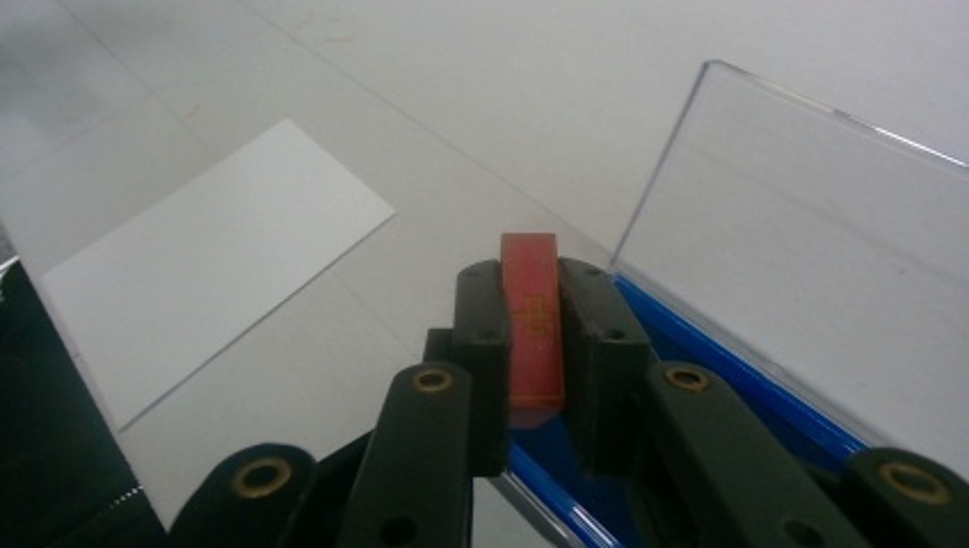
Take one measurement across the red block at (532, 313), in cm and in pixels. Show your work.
Physical span ≈ 3.9 cm
Edges: (528, 235), (538, 426)
Span in pixels = √((538 - 528)² + (426 - 235)²) = 191 px
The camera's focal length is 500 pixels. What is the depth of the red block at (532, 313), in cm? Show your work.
Depth = focal length · physical span / span in pixels = 500 · 3.9 / 191 = 10.2 cm
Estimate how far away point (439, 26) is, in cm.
32.3
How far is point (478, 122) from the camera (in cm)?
27.1
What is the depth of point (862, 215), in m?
0.215
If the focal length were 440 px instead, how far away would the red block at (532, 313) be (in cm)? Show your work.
Depth = focal length · physical span / span in pixels = 440 · 3.9 / 191 = 9.0 cm
